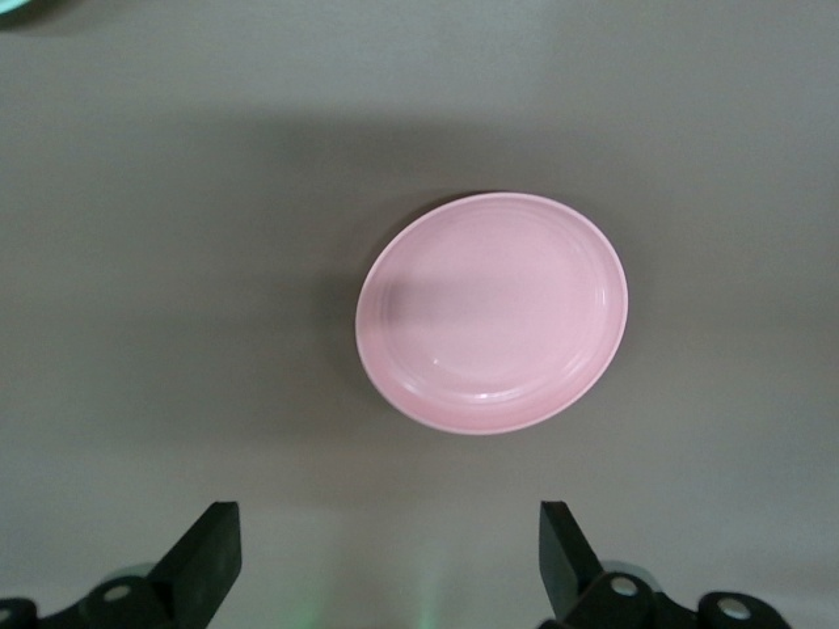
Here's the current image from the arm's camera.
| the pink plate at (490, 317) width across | 19.5 cm |
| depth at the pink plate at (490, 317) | 39.0 cm |
